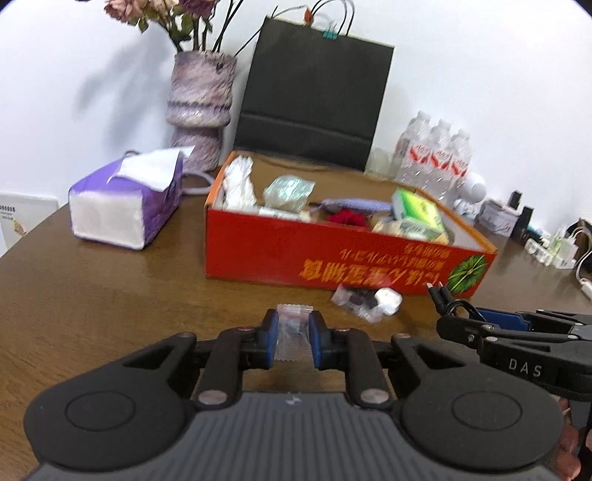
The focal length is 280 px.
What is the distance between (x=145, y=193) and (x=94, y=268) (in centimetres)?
9.1

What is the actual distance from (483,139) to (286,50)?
56.9cm

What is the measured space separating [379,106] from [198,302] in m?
0.454

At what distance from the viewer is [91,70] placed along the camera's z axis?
45.2 centimetres

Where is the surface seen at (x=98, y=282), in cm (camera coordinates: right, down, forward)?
(-17.8, 3.1, 20.4)

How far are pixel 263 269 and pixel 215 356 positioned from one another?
16.8cm

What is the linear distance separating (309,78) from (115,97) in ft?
1.584

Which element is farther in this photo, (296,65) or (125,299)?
(296,65)

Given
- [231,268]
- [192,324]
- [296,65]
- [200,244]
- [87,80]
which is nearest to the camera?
[192,324]

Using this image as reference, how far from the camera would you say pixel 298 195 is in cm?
36.5

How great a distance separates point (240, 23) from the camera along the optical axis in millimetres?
444

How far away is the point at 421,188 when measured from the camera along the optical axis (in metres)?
0.610

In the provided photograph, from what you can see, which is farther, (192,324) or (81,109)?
(81,109)

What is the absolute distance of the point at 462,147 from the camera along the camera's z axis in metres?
0.563

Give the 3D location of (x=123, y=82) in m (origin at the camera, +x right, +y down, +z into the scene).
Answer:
(-0.419, -0.408, 0.487)

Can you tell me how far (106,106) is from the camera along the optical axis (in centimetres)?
51.0

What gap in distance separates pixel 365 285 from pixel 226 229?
145 millimetres

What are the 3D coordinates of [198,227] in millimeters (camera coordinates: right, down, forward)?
(-120, -27, 329)

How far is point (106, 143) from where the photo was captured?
1.826 feet

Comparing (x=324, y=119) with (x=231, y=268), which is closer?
(x=231, y=268)

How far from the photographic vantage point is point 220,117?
0.469 metres

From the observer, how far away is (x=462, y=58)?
47.7 cm

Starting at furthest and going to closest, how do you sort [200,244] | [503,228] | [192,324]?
[503,228] > [200,244] > [192,324]
